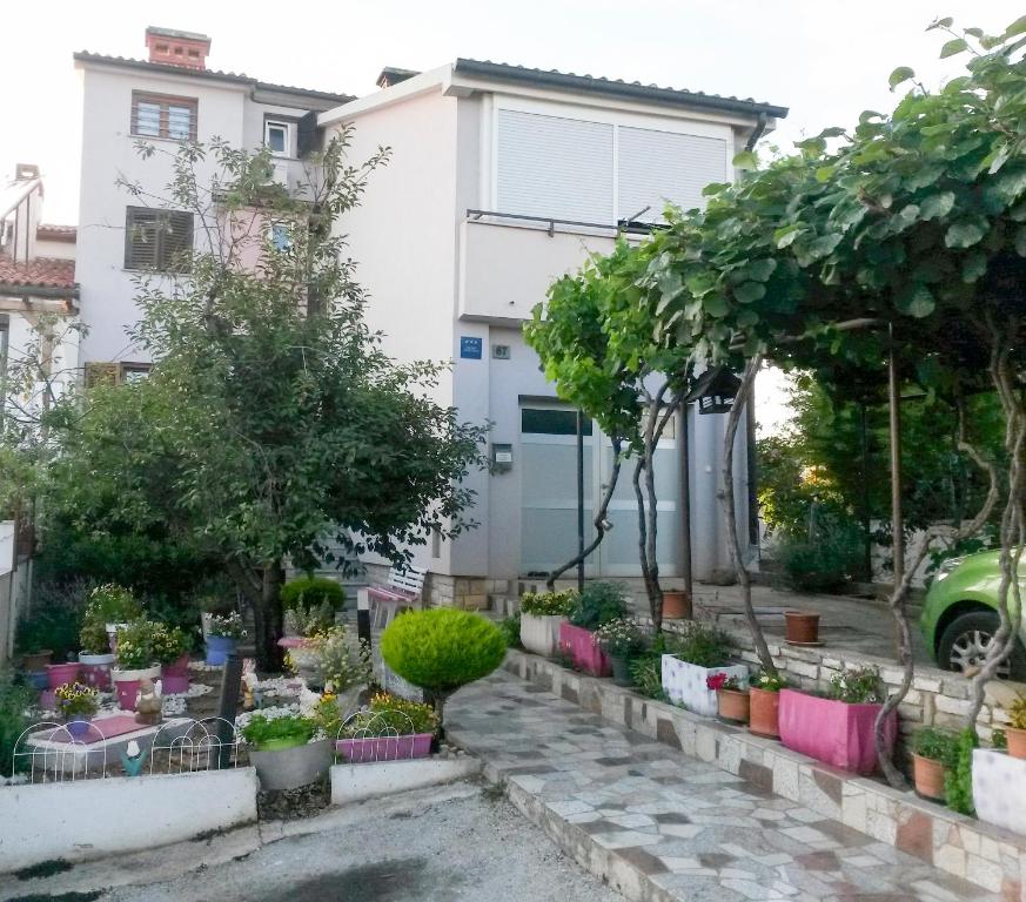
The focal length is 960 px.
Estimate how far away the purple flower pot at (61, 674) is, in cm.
849.2
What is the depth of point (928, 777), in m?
4.85
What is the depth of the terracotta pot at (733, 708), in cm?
649.6
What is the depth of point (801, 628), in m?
6.78
